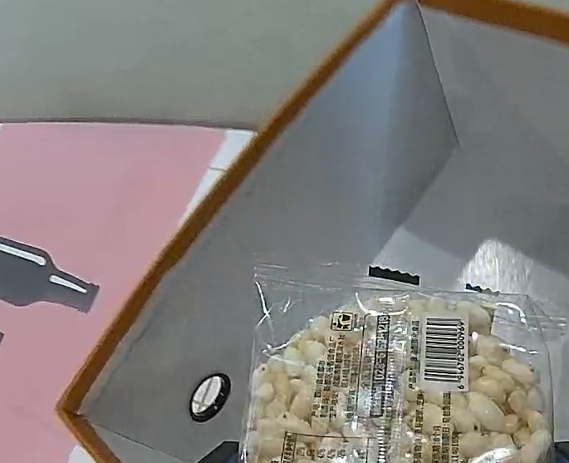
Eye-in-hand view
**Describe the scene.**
A clear packet of pale puffed-grain snack, printed with small text and a barcode, sits in an open box with a grey interior and orange-brown edges. To the left is a pink surface with a dark bottle graphic, against a plain grey-green background. A small black-and-white oval object is also visible near the packet.

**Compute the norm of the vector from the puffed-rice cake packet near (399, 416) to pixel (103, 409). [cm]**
Around 12.4 centimetres

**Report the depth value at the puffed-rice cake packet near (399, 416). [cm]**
Around 12.3 centimetres

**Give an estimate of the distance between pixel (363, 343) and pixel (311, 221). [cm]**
Around 12.6 centimetres

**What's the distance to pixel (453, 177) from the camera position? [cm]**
Around 29.9 centimetres

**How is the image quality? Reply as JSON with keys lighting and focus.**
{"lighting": "indoor, with some glare and shadow", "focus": "slightly soft"}

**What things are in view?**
Snack packet, open box, pink surface with bottle graphic, small black-and-white oval object

